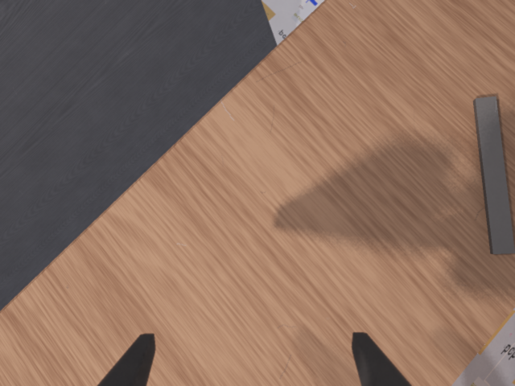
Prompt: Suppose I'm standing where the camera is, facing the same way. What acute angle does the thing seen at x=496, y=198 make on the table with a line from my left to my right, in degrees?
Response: 87 deg

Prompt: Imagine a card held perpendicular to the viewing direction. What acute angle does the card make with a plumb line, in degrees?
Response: 77 deg

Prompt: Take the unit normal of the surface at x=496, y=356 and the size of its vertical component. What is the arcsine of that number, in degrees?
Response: 0 deg

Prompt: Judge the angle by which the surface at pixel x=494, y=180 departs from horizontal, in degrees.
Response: 0 deg

